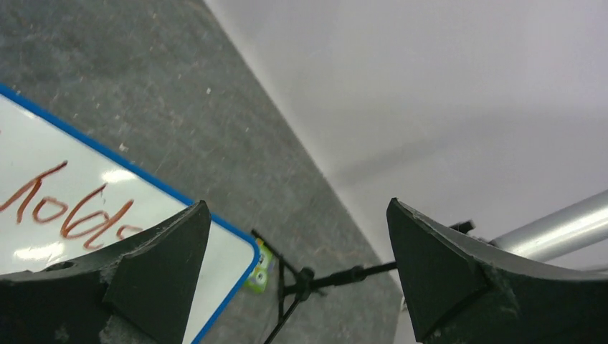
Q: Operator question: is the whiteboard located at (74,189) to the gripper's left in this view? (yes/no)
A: Yes
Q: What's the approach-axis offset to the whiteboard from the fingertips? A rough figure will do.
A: 53 millimeters
